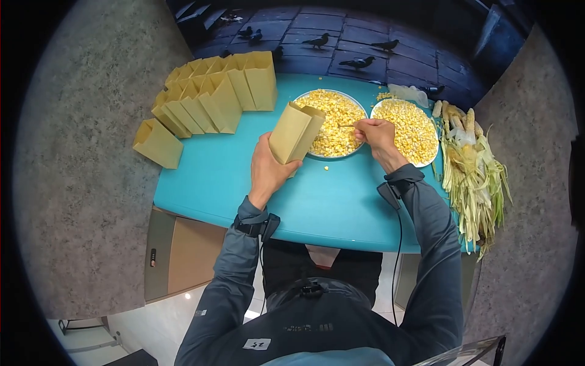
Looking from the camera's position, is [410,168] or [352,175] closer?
[410,168]

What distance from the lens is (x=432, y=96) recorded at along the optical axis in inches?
20.76

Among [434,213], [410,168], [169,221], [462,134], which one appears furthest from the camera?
[169,221]

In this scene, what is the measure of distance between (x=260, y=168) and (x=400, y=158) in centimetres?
30.8

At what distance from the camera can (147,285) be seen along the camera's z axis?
436mm

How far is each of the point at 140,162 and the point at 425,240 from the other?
2.627 feet

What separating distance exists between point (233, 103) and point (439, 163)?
2.217ft

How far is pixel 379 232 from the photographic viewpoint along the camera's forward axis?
44.3 centimetres

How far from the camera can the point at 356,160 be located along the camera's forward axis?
1.661 feet

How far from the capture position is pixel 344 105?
0.51 meters

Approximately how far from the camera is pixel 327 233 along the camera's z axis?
455 millimetres

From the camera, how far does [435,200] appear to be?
1.033 feet

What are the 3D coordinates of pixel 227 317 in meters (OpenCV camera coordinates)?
(-0.137, 0.261, 0.275)

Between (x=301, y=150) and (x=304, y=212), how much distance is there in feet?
0.52

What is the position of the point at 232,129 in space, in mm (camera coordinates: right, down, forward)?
(-206, -171, 548)

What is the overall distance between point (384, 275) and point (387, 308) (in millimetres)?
276

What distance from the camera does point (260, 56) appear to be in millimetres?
436

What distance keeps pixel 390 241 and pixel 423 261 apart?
0.421ft

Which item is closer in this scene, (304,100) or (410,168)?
(410,168)

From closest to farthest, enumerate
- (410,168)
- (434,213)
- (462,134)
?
(434,213)
(410,168)
(462,134)

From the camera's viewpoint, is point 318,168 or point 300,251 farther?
point 300,251

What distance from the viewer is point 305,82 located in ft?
1.98

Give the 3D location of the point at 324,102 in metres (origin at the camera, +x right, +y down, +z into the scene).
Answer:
(0.076, -0.234, 0.505)
